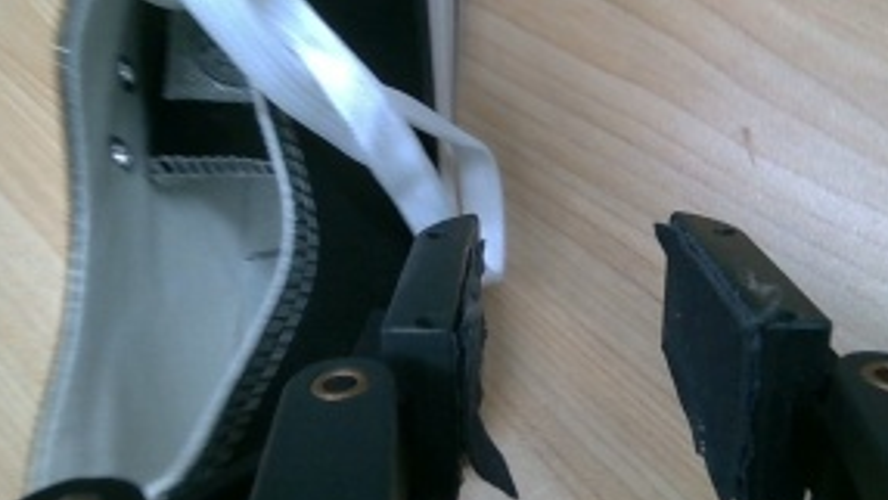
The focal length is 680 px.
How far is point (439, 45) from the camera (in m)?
0.16
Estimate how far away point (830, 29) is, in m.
0.17
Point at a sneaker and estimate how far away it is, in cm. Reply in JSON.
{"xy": [274, 153], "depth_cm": 11.9}
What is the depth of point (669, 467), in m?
0.15
